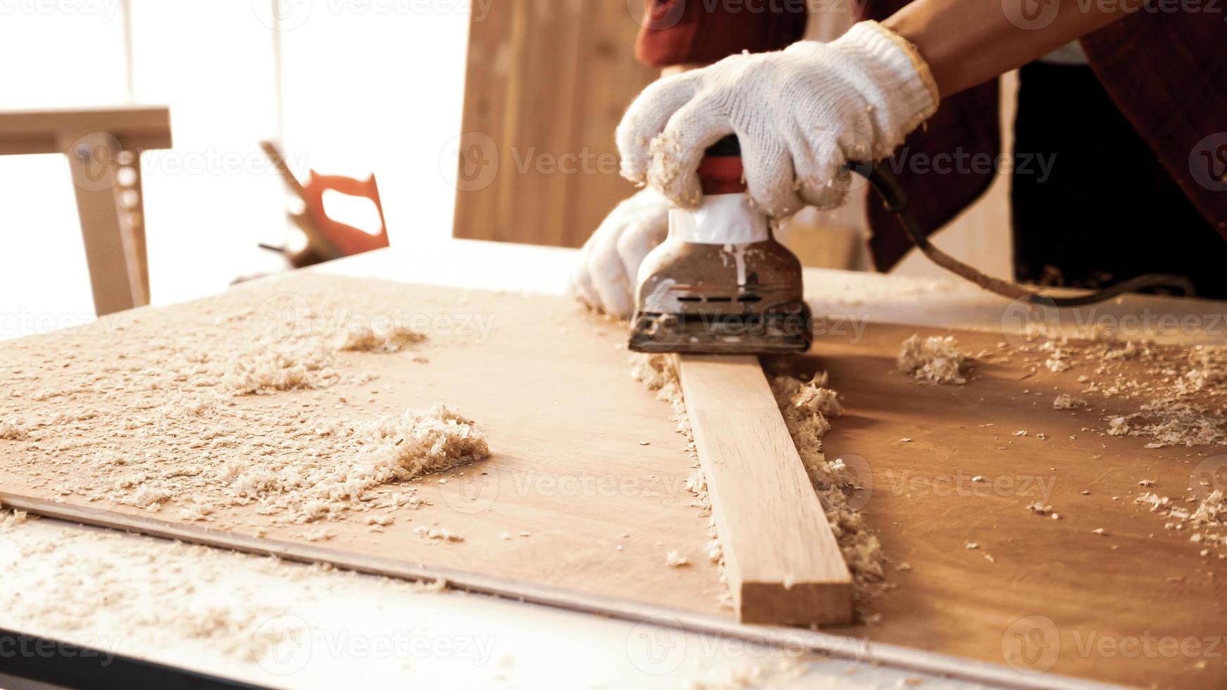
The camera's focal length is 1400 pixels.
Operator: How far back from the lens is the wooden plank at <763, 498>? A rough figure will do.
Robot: Approximately 63 centimetres
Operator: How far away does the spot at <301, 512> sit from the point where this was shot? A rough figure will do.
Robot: Approximately 63 centimetres
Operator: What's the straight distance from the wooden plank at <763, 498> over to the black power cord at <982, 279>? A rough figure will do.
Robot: Approximately 46 centimetres
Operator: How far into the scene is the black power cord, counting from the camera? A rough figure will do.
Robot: Approximately 103 centimetres
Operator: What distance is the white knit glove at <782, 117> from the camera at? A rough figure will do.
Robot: Approximately 82 centimetres
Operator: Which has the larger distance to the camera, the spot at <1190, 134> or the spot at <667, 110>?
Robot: The spot at <1190, 134>
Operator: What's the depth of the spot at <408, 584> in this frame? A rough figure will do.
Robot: Approximately 59 centimetres
